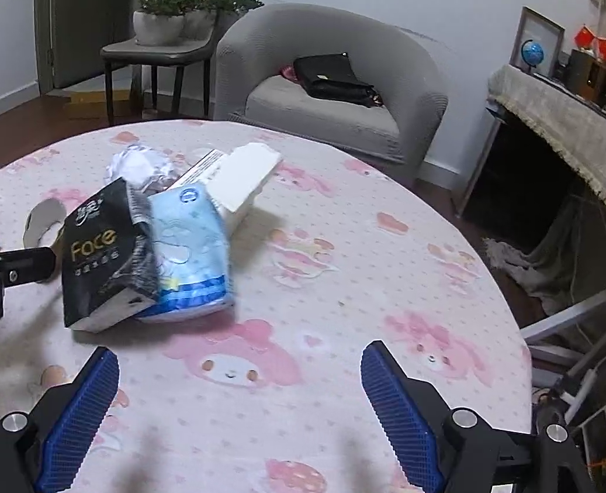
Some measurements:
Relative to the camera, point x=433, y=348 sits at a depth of 0.214 m.
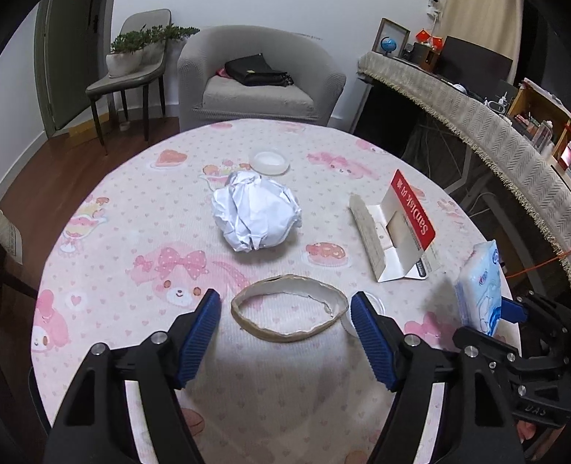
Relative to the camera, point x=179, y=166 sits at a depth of 0.187 m.
